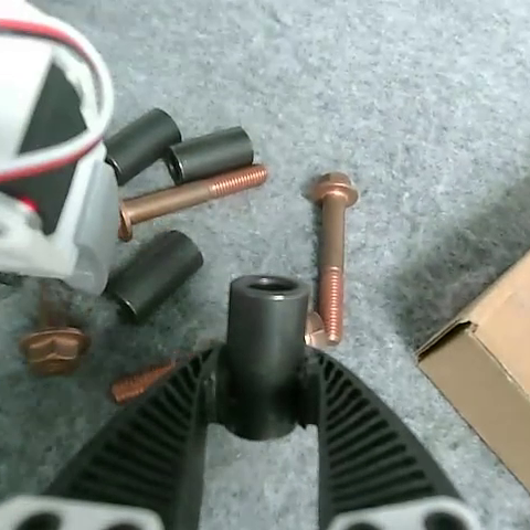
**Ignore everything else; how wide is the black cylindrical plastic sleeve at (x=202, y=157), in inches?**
0.6

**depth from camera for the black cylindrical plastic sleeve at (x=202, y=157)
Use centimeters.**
20.0

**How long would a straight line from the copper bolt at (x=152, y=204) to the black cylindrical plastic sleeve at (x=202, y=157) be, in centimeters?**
2.9

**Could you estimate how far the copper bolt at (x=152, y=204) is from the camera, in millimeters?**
187

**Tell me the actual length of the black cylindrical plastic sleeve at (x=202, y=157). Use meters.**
0.035

